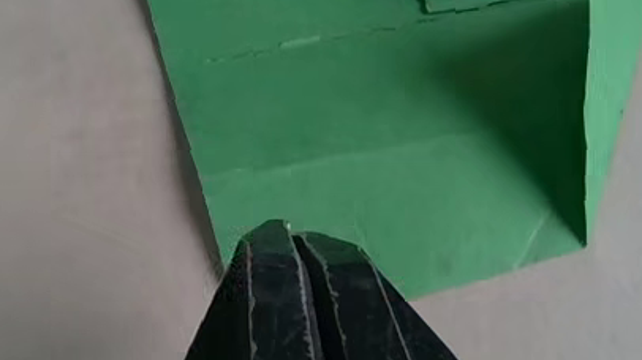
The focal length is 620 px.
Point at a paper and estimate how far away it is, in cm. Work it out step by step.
Pixel: (405, 119)
Edges: (154, 24), (616, 124)
Span in pixels = √((616 − 154)² + (124 − 24)²) = 473 px
Actual span ≈ 12.1 cm
Distance from the camera = focal length × actual span ÷ span in pixels = 620 × 12.1 ÷ 473 = 15.9 cm
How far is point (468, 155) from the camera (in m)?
0.15
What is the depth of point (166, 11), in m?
0.17
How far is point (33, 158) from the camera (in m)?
0.14
